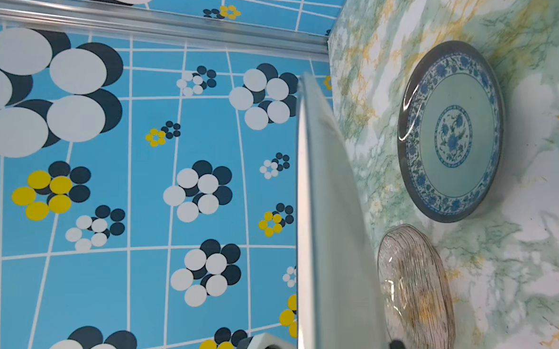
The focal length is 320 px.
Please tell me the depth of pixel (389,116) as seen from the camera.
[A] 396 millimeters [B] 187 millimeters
A
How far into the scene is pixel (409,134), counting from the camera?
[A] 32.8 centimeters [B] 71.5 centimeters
A
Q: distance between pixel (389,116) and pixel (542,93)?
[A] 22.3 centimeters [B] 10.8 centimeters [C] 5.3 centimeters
A
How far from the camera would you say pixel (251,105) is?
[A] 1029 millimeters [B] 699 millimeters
B
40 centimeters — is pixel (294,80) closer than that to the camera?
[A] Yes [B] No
B
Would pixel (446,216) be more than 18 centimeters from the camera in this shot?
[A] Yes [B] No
A
